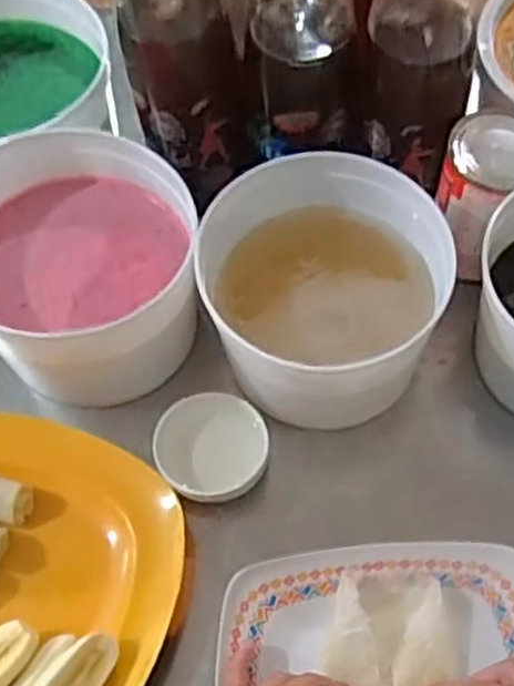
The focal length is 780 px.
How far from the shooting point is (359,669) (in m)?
0.464

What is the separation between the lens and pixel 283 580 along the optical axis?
0.509 metres

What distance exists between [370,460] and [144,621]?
20.3 cm

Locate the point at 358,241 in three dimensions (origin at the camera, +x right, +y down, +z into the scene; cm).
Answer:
(7.6, -7.0, 60.0)

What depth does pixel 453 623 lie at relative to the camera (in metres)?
0.492

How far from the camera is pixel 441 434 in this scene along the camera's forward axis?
0.582 metres

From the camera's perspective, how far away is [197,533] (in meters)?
0.553

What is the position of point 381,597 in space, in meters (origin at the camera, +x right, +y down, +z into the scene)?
(0.085, 0.175, 0.508)

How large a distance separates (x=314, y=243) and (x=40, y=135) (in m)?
0.200

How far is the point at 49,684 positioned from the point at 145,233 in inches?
12.74

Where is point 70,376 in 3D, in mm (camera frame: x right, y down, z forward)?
(-131, 29, 580)

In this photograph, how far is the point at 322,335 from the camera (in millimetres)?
552

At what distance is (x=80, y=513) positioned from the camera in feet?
1.830

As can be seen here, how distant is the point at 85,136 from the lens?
60.9cm

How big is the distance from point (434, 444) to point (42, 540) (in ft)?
0.964

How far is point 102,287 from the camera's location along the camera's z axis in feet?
1.938

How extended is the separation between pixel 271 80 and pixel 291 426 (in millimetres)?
256

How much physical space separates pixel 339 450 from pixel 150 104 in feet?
0.939
